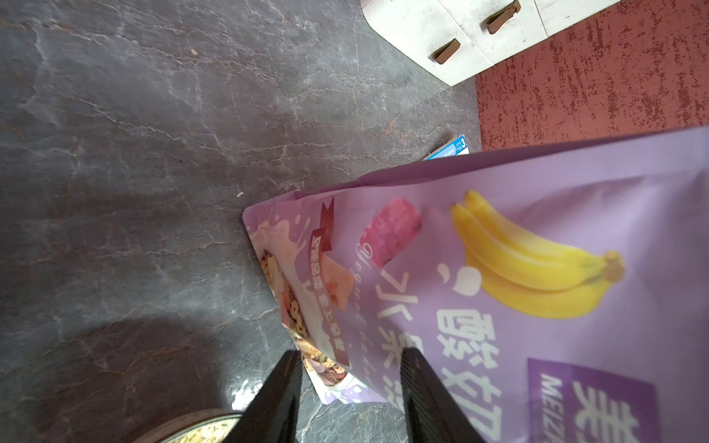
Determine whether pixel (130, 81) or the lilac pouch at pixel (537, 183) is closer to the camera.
The lilac pouch at pixel (537, 183).

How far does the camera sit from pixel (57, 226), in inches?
4.8 in.

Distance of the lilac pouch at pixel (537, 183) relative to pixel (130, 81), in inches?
8.3 in.

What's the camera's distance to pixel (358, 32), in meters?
0.306 m.

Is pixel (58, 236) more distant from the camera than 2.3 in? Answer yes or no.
Yes.

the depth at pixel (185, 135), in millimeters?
166 mm.

